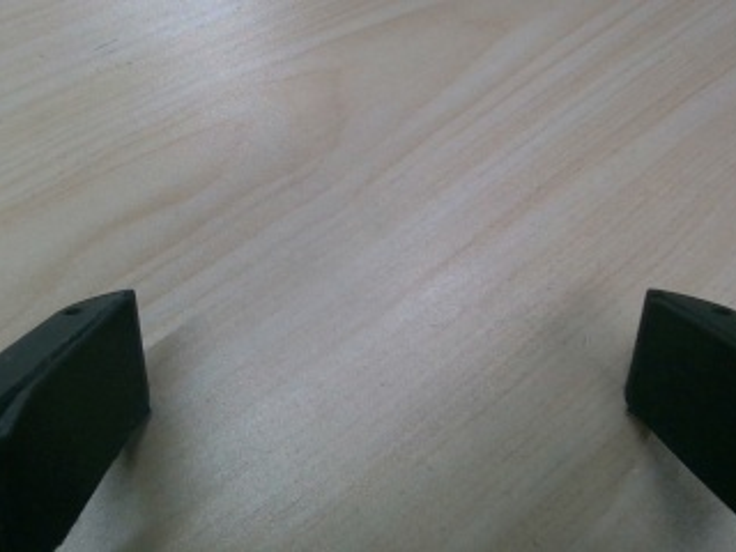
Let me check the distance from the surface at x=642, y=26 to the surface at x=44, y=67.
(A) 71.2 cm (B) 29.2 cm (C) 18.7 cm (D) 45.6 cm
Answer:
(C) 18.7 cm
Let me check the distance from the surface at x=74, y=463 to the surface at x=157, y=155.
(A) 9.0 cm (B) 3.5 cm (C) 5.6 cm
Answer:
(A) 9.0 cm
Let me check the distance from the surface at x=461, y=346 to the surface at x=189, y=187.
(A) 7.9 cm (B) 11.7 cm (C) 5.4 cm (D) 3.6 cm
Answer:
(A) 7.9 cm
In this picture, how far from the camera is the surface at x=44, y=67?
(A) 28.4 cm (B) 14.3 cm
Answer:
(B) 14.3 cm
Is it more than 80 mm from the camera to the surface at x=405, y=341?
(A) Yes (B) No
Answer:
(A) Yes
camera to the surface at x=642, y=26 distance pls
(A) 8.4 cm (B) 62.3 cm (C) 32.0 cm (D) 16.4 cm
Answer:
(D) 16.4 cm
